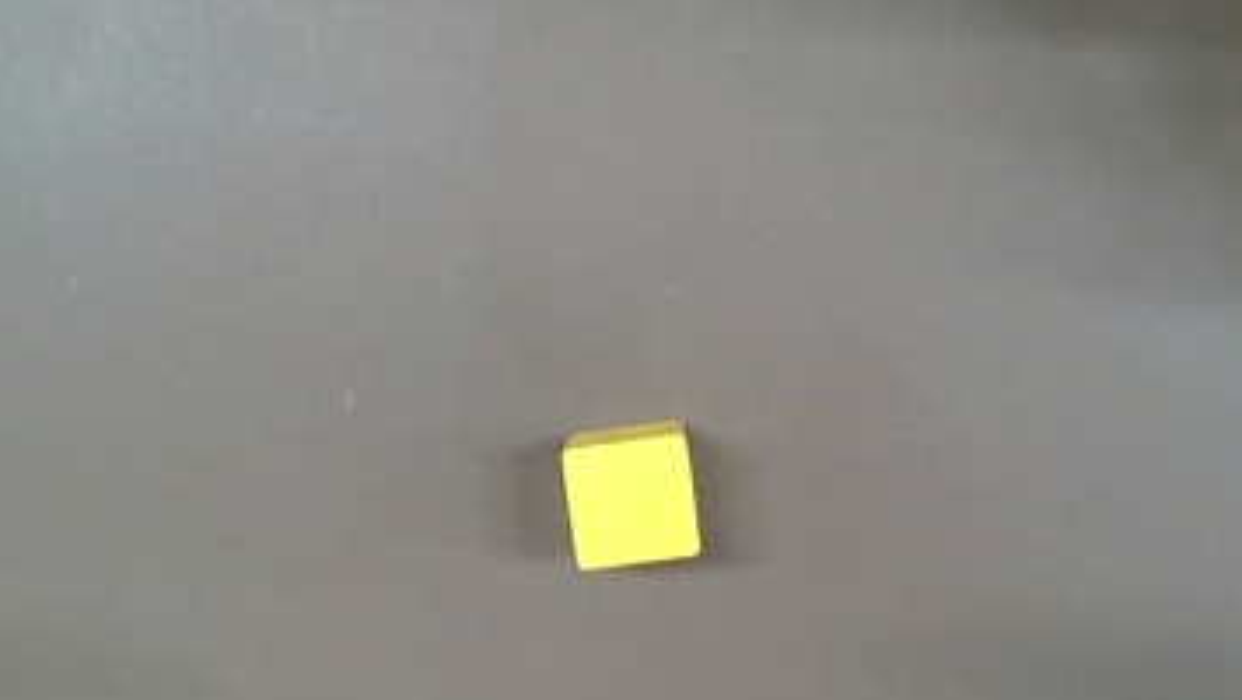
[INFO] width of the block in scene: 2.2 inches
[INFO] the block depth from viewpoint: 21.1 inches
